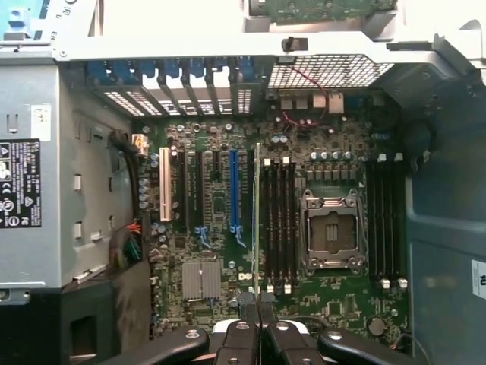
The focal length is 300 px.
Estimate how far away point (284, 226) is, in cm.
35.9
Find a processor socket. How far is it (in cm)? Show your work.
Pixel: (329, 222)
Opposite edges: (331, 198), (332, 268)
Apparent size = sqrt((332 - 331)^2 + (268 - 198)^2) = 70 px
True size: about 8.3 cm
Distance from the camera = focal length * true size / apparent size = 300 * 8.3 / 70 = 35.6 cm
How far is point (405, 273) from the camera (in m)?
0.36
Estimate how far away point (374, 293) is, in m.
0.36
